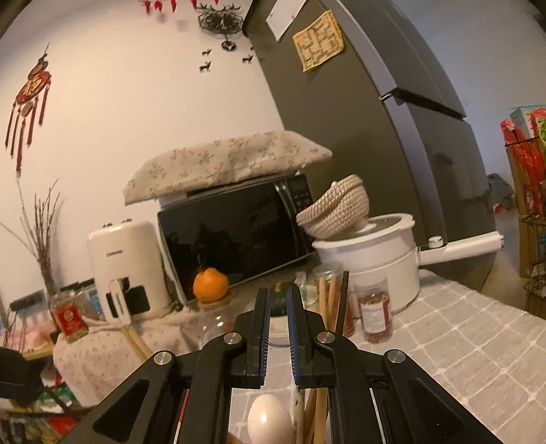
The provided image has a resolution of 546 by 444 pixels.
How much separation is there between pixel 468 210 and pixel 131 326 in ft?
3.691

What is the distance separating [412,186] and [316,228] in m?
0.324

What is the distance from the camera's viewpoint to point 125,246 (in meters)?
0.526

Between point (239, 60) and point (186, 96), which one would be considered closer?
point (186, 96)

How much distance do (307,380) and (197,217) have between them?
1.748ft

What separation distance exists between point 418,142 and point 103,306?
988mm

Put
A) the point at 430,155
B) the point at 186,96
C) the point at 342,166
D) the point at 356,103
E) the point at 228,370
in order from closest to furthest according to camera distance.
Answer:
the point at 228,370, the point at 430,155, the point at 356,103, the point at 342,166, the point at 186,96

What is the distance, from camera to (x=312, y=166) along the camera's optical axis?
0.934m

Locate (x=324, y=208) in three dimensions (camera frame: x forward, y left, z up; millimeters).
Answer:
(447, -102, 28)

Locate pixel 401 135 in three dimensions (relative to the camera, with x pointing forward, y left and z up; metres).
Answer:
(0.529, -0.352, 0.245)

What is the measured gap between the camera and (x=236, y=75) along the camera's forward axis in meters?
1.007

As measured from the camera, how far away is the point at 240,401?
0.906 feet

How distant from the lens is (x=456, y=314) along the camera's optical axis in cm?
28.4

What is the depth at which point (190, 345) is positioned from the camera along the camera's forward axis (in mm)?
496

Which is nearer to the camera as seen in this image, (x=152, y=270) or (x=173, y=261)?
(x=173, y=261)

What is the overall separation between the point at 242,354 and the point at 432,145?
69.0 centimetres

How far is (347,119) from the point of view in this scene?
689 millimetres

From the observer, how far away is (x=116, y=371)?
0.399 meters

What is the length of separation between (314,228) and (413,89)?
0.549 meters

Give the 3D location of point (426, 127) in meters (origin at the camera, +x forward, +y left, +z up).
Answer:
(0.511, -0.441, 0.282)

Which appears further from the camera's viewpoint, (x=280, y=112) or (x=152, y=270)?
(x=280, y=112)

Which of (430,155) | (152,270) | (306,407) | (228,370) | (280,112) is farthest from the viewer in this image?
(280,112)

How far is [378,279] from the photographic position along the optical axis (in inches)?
13.21
